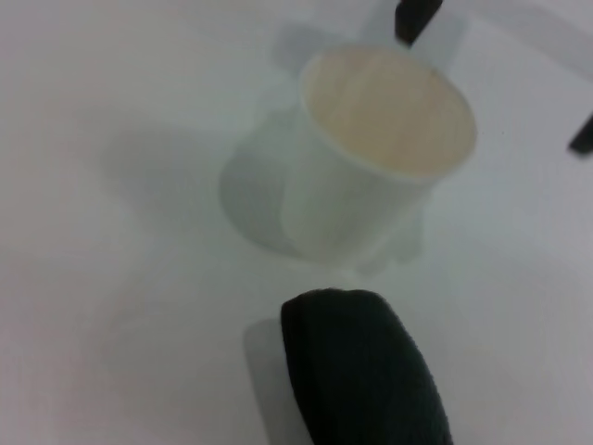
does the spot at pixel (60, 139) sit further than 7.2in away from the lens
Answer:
Yep
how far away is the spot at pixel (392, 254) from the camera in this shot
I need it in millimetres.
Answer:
275mm
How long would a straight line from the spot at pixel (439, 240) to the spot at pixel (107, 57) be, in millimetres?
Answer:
200mm
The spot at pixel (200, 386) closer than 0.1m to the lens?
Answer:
Nope
